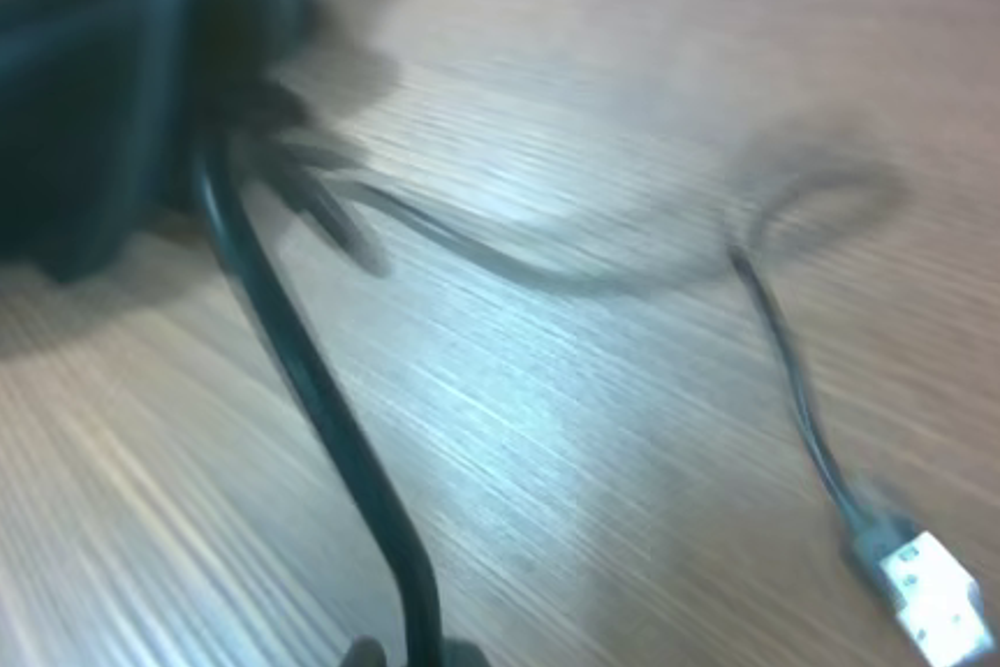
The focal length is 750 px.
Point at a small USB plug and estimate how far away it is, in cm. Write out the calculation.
Location: (924, 584)
Opposite edges: (897, 612), (961, 567)
Span in pixels = √((961 − 897)² + (612 − 567)²) = 78 px
True span ≈ 1.5 cm
Depth = focal length × true span / span in pixels = 750 × 1.5 / 78 = 14.4 cm
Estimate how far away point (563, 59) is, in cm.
25.2
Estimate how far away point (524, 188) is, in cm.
24.0
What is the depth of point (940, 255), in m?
0.174
